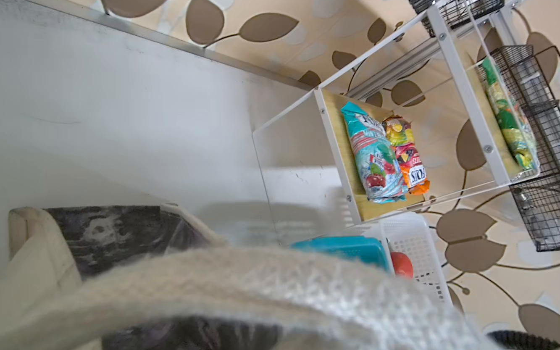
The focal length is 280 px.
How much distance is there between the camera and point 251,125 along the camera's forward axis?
0.541m

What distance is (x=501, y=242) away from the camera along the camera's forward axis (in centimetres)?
64.9

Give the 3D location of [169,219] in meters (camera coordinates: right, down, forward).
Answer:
(-0.136, 0.051, 0.350)

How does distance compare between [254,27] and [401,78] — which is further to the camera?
[401,78]

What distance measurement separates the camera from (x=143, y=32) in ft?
1.489

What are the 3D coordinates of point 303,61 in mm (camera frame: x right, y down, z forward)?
(58, -253, 670)

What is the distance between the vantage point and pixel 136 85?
404 mm

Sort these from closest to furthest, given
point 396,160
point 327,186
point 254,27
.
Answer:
point 396,160 → point 254,27 → point 327,186

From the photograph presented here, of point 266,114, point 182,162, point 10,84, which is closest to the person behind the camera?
point 10,84

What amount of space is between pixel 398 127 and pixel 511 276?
453 millimetres

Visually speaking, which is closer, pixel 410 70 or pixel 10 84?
pixel 10 84

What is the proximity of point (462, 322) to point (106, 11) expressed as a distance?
53.1 centimetres

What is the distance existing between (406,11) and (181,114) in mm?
518

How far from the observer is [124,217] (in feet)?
1.051

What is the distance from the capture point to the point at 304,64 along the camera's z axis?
681mm

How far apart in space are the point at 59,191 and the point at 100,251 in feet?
0.256

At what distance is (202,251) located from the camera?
0.233ft

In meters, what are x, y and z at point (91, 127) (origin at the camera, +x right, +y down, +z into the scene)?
(-0.227, -0.054, 0.346)

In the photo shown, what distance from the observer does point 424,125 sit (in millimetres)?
769

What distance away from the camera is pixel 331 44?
63.6 centimetres

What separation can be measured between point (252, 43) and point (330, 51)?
200 mm

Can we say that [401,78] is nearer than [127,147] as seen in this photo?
No

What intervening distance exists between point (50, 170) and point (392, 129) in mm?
508
